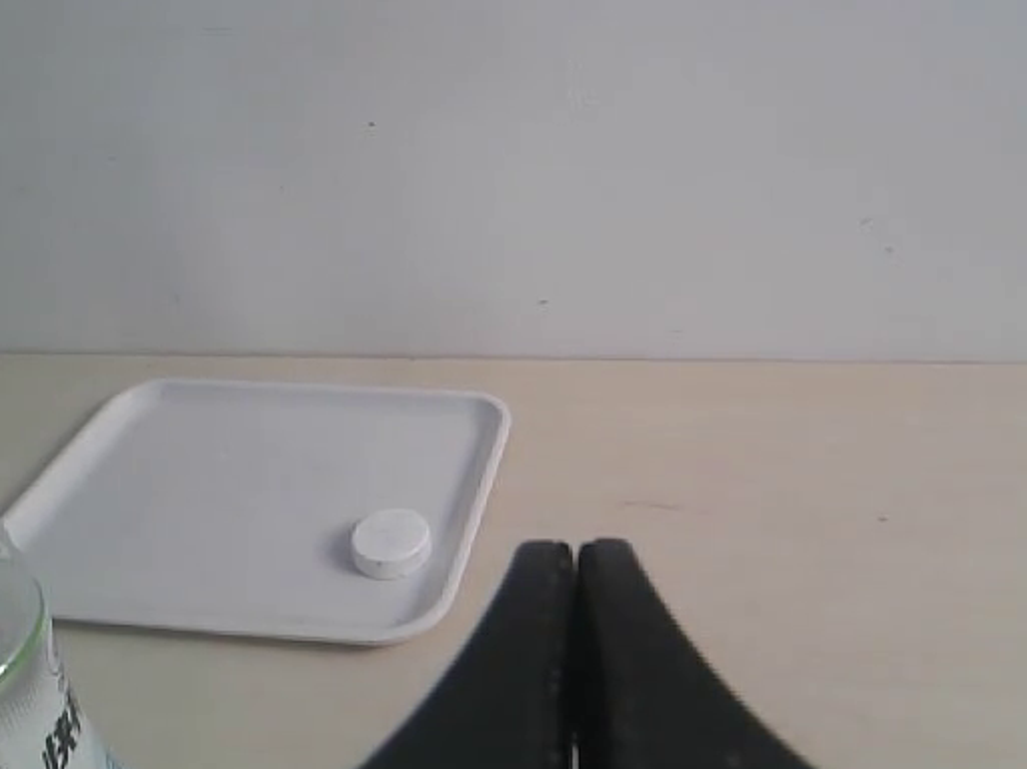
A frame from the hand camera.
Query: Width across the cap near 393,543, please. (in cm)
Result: about 4.2 cm
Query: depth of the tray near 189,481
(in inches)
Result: about 22.6 in
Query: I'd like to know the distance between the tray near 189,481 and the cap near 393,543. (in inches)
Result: about 5.9 in
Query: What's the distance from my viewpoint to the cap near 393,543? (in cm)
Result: about 50.3 cm
